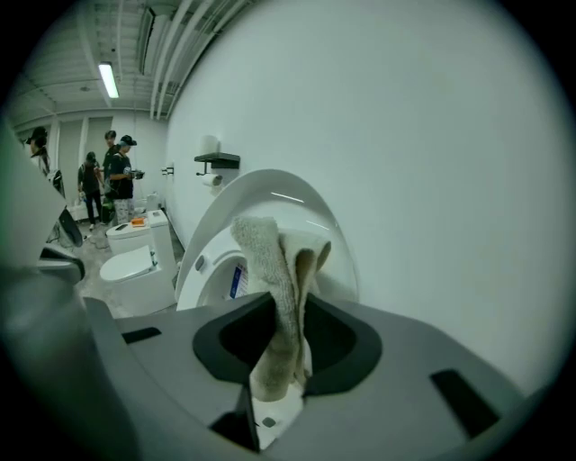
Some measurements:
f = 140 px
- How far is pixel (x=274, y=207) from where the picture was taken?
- 8.4 in
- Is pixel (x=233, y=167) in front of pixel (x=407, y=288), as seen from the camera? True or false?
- false
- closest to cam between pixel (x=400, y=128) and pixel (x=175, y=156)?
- pixel (x=400, y=128)
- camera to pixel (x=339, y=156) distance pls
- 9.9 in
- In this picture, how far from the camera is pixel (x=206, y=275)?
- 8.9 in
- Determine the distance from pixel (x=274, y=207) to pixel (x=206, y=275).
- 7.1 in
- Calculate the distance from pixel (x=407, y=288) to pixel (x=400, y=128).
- 12.0 in
